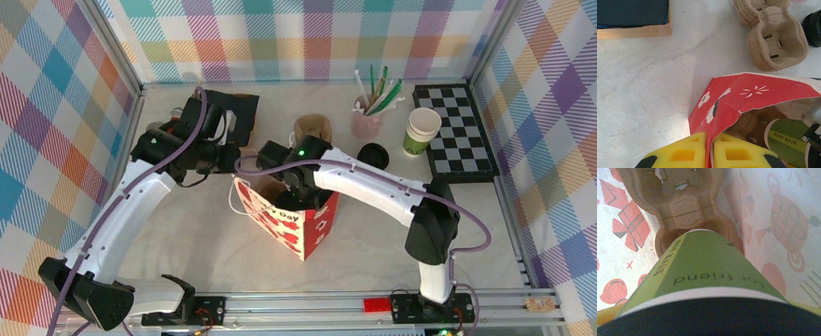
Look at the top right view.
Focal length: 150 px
Which one is closer to the lens, the spot at pixel [609, 130] or the spot at pixel [797, 73], in this image? Reply in plain English. -> The closer one is the spot at pixel [609, 130].
From the camera, how far is the spot at pixel [655, 145] in metres? No need to be exact. Reply in plain English. -> Depth: 0.31 meters.
Quick one: the spot at pixel [799, 156] or the spot at pixel [621, 73], which is farther out from the camera? Reply in plain English. -> I think the spot at pixel [621, 73].
distance from camera to the spot at pixel [646, 21] in metres? No need to be exact. Reply in plain English. -> That's 0.27 meters.
What distance is the spot at pixel [801, 58] from the camera at in metres? No need to be exact. Reply in plain English. -> I'd say 0.30 meters.
What is the direct line distance between the spot at pixel [799, 156] and the spot at pixel [609, 130] in metres? No need to be exact. Reply in plain English. -> Looks like 0.33 meters.
